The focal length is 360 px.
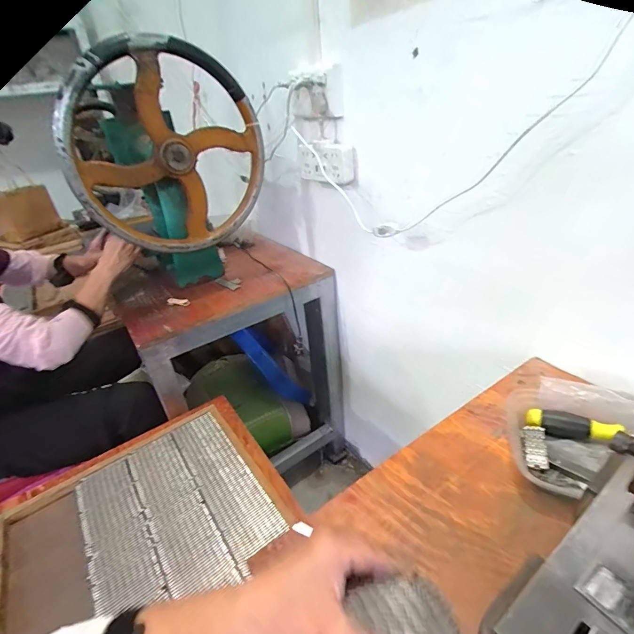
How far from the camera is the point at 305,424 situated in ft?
4.138

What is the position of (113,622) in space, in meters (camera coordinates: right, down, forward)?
(-0.147, 0.220, 0.258)

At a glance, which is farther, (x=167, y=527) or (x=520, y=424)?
(x=167, y=527)

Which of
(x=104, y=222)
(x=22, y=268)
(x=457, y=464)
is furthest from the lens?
(x=22, y=268)

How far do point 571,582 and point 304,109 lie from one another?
87.1cm

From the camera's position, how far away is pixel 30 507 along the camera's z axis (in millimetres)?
628

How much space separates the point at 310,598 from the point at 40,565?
0.546 meters

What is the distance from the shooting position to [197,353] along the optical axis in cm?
148.3

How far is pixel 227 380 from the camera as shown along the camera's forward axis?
1297mm

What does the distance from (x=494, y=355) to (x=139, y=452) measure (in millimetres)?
799

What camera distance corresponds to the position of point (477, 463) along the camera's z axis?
0.416 metres

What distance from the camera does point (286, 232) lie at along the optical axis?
1307 millimetres

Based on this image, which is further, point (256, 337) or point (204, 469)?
point (256, 337)

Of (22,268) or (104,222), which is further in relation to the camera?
(22,268)

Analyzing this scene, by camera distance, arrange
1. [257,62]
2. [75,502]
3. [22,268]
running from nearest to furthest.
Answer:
[75,502], [22,268], [257,62]

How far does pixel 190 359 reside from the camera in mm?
1494

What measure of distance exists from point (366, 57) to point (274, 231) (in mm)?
701

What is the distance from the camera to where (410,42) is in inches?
21.59

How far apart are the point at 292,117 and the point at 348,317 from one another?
529 mm

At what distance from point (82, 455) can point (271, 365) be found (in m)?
0.591

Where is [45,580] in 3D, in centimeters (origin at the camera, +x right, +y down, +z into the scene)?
(-39.7, 38.5, 52.4)

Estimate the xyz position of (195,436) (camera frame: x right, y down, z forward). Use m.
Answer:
(-0.243, 0.239, 0.716)

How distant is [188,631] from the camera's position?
0.792 feet
